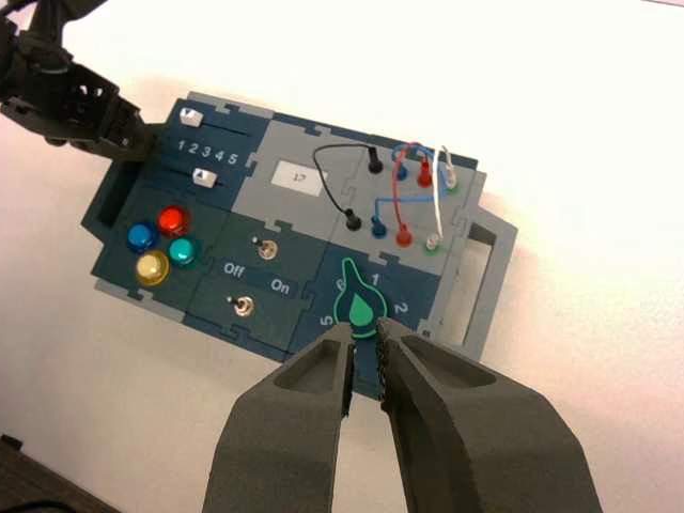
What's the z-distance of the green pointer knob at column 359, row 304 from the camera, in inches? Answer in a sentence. The green pointer knob at column 359, row 304 appears at a camera distance of 13.7 inches.
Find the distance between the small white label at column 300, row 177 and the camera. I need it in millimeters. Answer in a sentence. The distance from the camera to the small white label at column 300, row 177 is 408 millimeters.
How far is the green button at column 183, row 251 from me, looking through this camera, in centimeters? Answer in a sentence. The green button at column 183, row 251 appears at a camera distance of 39.8 centimeters.
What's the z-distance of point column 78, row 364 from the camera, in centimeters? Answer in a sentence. Along the camera's viewing axis, point column 78, row 364 is 49.3 centimeters out.
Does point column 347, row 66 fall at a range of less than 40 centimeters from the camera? no
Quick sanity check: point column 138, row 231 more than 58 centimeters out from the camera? no
